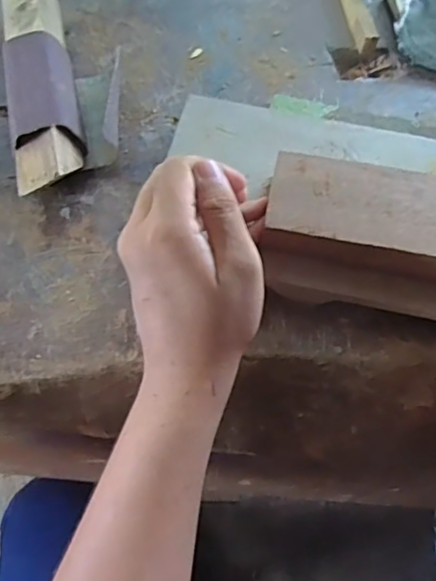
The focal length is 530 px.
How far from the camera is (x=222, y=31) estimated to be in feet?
1.591

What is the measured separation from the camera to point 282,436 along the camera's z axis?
13.59 inches

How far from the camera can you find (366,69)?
482 mm

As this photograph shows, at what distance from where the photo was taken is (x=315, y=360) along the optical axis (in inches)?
13.39

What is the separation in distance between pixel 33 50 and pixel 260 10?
0.726ft

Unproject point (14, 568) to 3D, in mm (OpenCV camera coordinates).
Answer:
(-176, 241, 455)

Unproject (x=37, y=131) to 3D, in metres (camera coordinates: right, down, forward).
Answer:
(-0.123, -0.108, 0.365)

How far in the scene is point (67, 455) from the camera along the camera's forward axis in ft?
1.295

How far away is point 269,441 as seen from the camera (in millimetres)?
348

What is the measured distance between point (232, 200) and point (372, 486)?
258mm

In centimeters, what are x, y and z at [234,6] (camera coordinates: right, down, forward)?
(1.5, -26.6, 50.3)

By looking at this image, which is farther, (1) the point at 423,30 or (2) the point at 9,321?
(1) the point at 423,30

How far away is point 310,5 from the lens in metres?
0.506

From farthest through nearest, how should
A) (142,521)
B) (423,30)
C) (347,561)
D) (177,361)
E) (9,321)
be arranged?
(347,561) → (423,30) → (9,321) → (177,361) → (142,521)

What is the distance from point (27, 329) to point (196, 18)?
1.084 feet

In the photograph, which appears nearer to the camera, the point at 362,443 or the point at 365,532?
the point at 362,443

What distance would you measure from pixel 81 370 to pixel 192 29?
332mm

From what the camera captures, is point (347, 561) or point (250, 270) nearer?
point (250, 270)

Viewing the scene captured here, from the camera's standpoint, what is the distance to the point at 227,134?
1.307 ft

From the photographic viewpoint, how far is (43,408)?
12.84 inches

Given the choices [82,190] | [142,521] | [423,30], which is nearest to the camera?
[142,521]

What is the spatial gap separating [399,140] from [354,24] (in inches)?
6.28

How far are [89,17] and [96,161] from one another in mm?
174
